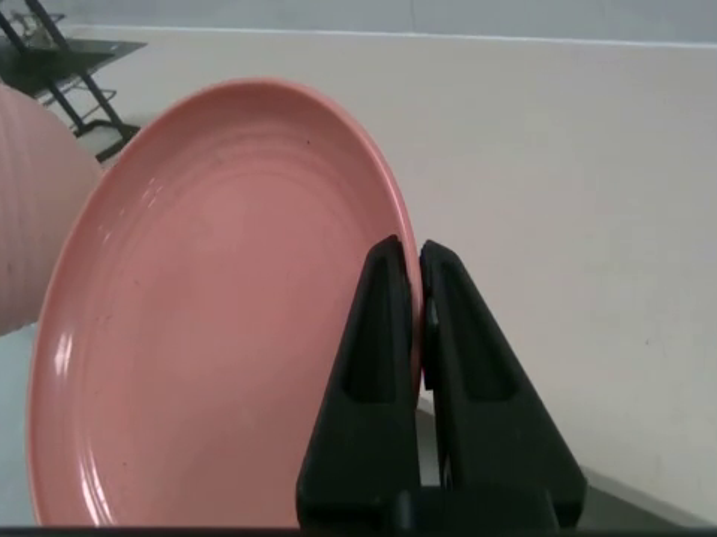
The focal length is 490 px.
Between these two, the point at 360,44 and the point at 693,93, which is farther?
the point at 360,44

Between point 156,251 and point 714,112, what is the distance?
0.533 m

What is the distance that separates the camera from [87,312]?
19.7 cm

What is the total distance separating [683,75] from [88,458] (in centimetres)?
64.7

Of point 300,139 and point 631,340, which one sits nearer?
point 300,139

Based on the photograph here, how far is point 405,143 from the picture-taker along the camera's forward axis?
0.529 meters

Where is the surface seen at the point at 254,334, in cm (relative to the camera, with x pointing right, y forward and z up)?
(-3.4, 16.3, -2.2)

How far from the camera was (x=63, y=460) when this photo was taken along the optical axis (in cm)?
18.3

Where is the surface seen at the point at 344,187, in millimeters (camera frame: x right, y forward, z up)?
(-4, 147, 24)

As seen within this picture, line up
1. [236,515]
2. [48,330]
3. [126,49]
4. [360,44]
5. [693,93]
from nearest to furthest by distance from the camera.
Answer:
1. [236,515]
2. [48,330]
3. [693,93]
4. [360,44]
5. [126,49]

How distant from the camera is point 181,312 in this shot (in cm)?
18.0

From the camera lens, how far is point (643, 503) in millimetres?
233

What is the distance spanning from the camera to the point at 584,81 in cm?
56.2

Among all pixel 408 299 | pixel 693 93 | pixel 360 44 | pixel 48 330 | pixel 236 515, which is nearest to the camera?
pixel 408 299

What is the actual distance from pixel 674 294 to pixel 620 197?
112 millimetres

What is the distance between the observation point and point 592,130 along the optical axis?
0.482 metres

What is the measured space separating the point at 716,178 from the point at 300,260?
40.5 cm

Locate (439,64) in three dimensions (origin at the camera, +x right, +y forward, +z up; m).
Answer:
(0.114, 0.675, 0.285)

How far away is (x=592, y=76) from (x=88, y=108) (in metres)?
0.765

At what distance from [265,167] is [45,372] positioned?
0.390 ft

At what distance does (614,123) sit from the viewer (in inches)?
19.02

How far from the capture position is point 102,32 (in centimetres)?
122.5

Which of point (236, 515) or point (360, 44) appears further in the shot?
point (360, 44)
